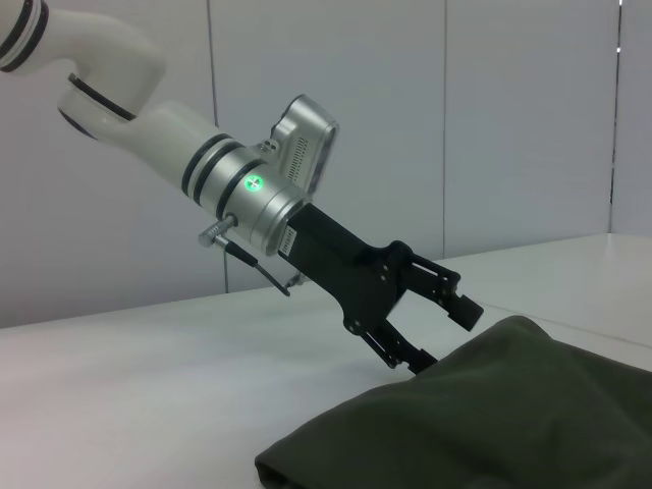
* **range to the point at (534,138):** 45.4 inches
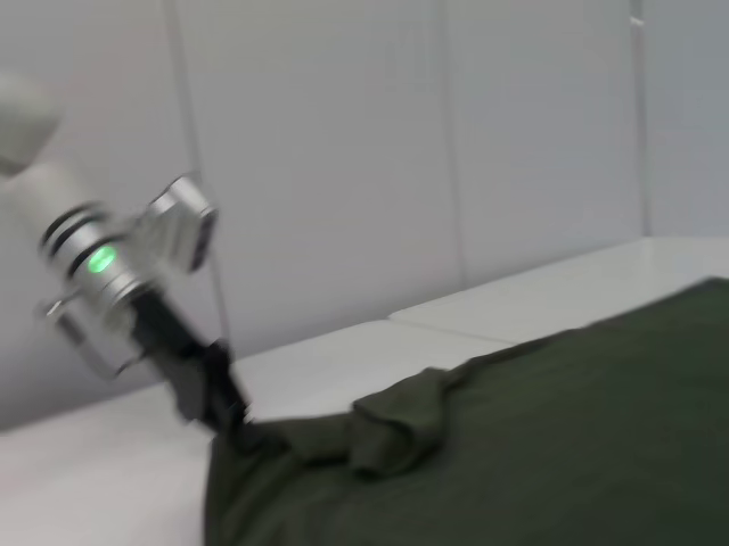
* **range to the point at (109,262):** 22.3 inches
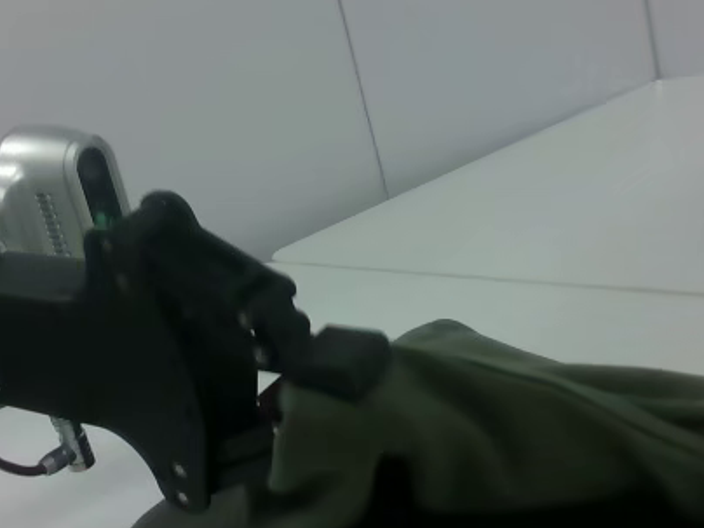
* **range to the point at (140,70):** 37.9 inches
